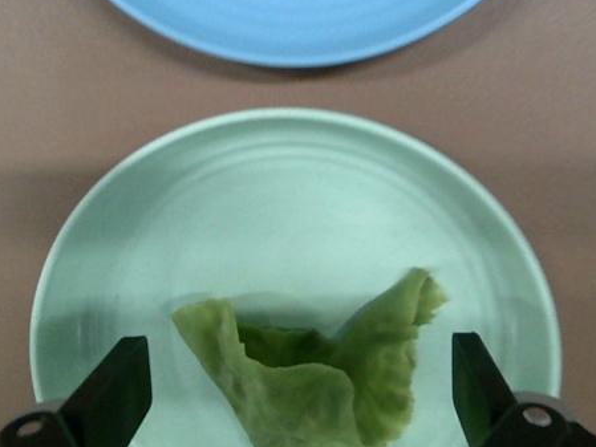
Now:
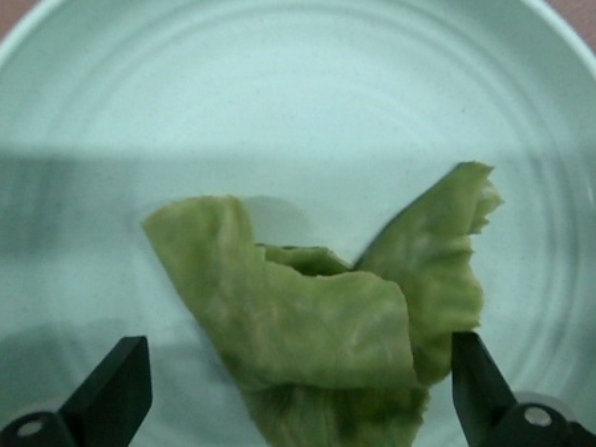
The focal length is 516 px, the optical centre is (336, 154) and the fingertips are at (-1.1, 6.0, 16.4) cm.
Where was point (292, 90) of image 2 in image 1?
[286, 214]
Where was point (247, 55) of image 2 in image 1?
[252, 189]
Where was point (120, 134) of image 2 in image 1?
[161, 246]
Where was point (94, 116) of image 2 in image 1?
[143, 234]
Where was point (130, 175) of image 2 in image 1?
[169, 275]
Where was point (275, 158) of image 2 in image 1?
[275, 263]
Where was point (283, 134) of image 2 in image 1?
[280, 246]
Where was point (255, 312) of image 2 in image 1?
[248, 383]
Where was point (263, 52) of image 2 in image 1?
[264, 187]
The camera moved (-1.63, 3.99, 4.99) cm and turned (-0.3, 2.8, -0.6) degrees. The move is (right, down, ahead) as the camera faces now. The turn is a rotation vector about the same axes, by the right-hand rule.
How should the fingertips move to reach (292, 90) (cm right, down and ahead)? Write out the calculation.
Match in image 1: (286, 214)
Lens distortion: small
Corrected for the turn = (286, 214) rotated by (0.3, -2.8, 0.6) degrees = (260, 211)
Shift in y = 211 - 90 = 121 px
Pixels from centre = 211 - 154 = 57 px
Depth = (focal length * move down - pixels from centre * move ahead) / shift = (516 * 3.99 - 57 * 4.99) / 121 = (2058.84 - 284.43) / 121 = 1774.41 / 121 = 14.7 cm
Right of the camera = (x - centre x) * depth / focal length = (292 - 336) * 14.7 / 516 = -1.3 cm
Down from the camera = (y - centre y) * depth / focal length = (90 - 154) * 14.7 / 516 = -1.8 cm
From the fingertips = (right, down, depth) - fingertips = (-1.3, -1.8, 14.7) - (-1.1, 6.0, 16.4) = (-0.2, -7.8, -1.7) cm
Is that point where the fingertips would close? no
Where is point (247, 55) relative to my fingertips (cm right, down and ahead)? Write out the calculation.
Match in image 1: (252, 189)
Lens distortion: small
Corrected for the turn = (252, 189) rotated by (0.3, -2.8, 0.6) degrees = (226, 186)
Shift in y = 186 - 55 = 131 px
Pixels from centre = 186 - 154 = 32 px
Depth = (focal length * move down - pixels from centre * move ahead) / shift = (516 * 3.99 - 32 * 4.99) / 131 = (2058.84 - 159.68) / 131 = 1899.16 / 131 = 14.5 cm
Right of the camera = (x - centre x) * depth / focal length = (247 - 336) * 14.5 / 516 = -2.5 cm
Down from the camera = (y - centre y) * depth / focal length = (55 - 154) * 14.5 / 516 = -2.8 cm
From the fingertips = (right, down, depth) - fingertips = (-2.5, -2.8, 14.5) - (-1.1, 6.0, 16.4) = (-1.4, -8.8, -1.9) cm
Is that point where the fingertips would close? no
